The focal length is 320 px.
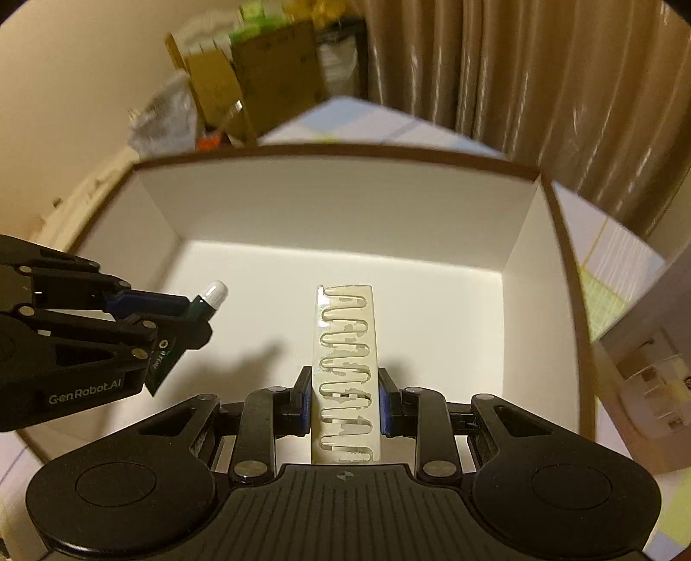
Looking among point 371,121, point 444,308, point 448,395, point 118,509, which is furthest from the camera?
point 371,121

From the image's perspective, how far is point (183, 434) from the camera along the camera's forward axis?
0.211 feet

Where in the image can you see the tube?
[207,300]

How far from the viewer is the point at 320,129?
0.414 m

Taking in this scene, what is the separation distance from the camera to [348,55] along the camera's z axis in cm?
101.1

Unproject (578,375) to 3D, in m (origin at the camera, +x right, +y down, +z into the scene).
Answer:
(0.098, 0.032, 0.100)

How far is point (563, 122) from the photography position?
2.739 ft

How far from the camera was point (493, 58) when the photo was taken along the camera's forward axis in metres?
0.812

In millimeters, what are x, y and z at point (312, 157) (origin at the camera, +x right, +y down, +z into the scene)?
(-18, -92, 197)

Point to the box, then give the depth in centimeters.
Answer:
[341,207], 23.3 centimeters

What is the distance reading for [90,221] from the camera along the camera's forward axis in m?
0.205

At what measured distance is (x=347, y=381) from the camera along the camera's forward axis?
11.0 centimetres

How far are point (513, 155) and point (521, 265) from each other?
117.7 centimetres

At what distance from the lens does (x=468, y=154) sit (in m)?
0.170

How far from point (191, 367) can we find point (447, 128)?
4.332ft

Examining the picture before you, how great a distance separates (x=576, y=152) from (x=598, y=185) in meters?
0.153

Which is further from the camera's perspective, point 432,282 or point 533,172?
point 432,282

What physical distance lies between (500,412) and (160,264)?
333 millimetres
